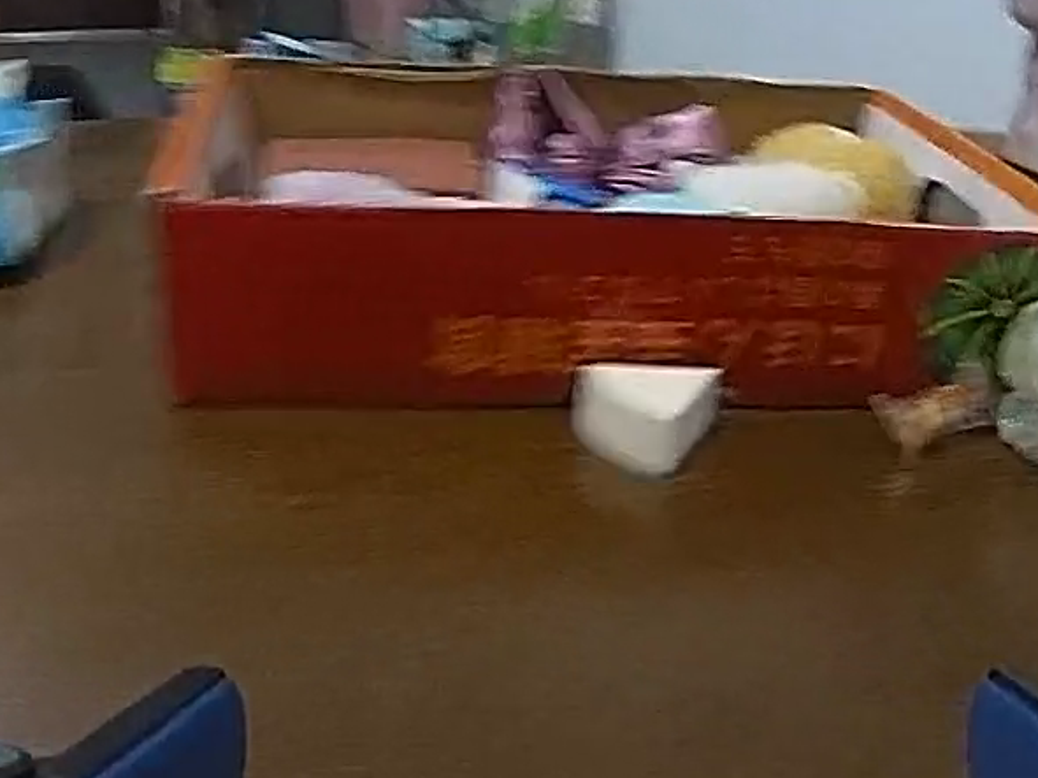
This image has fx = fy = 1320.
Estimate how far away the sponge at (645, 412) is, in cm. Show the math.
Actual size ≈ 3.5 cm
Opposite edges: (643, 474), (648, 366)
Apparent size = √((648 − 643)² + (474 − 366)²) = 108 px
Depth = focal length × actual size ÷ apparent size = 1320 × 3.5 ÷ 108 = 42.8 cm
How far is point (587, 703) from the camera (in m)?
0.295
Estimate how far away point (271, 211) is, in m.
0.382
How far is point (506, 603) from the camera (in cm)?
32.9
